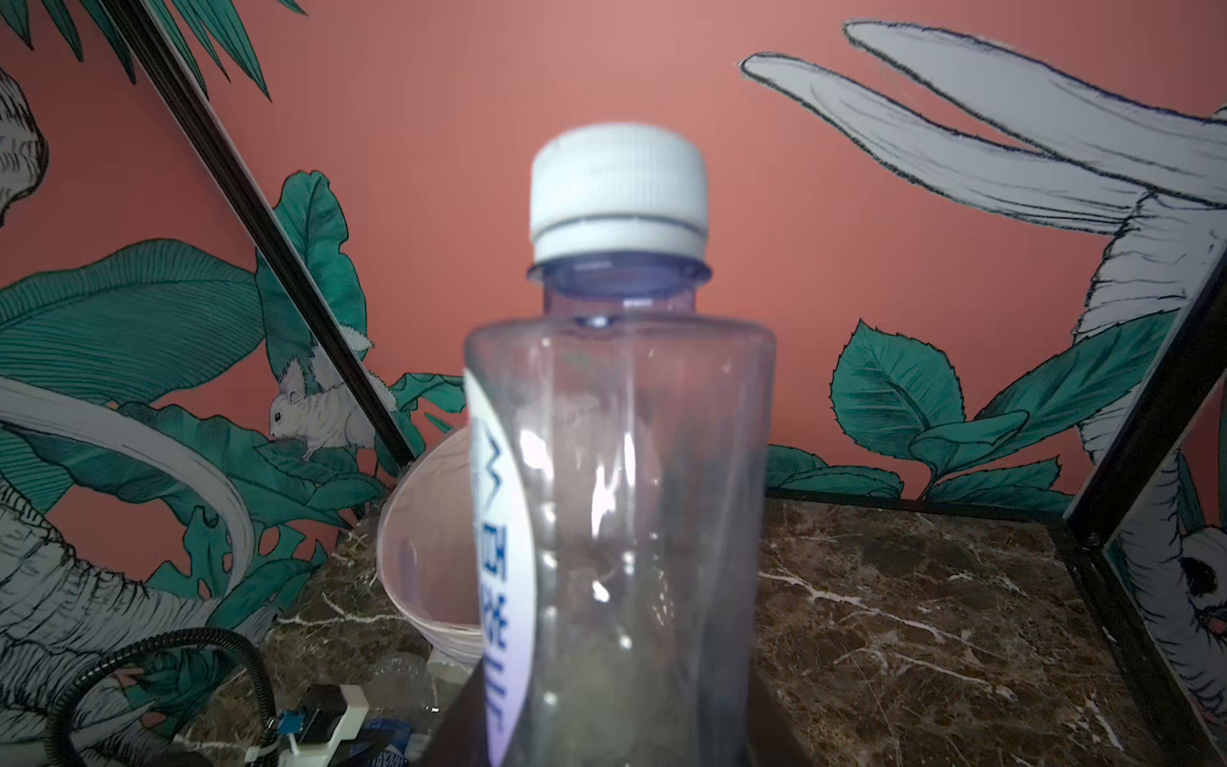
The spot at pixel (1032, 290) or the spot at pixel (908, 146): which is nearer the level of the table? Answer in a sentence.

The spot at pixel (1032, 290) is lower.

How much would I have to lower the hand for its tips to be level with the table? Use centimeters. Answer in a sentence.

The drop is 47.3 cm.

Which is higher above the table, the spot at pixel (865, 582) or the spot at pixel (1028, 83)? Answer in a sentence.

It's the spot at pixel (1028, 83).

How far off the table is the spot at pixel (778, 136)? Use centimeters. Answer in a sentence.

It's 47.2 cm up.

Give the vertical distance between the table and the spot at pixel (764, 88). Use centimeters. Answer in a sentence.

Its height is 51.6 cm.

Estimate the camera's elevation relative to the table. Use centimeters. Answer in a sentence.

The camera is at 56.7 cm.

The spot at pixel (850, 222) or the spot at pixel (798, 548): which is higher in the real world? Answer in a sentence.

It's the spot at pixel (850, 222).

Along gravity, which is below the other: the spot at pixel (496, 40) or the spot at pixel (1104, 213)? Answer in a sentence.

The spot at pixel (1104, 213) is lower.

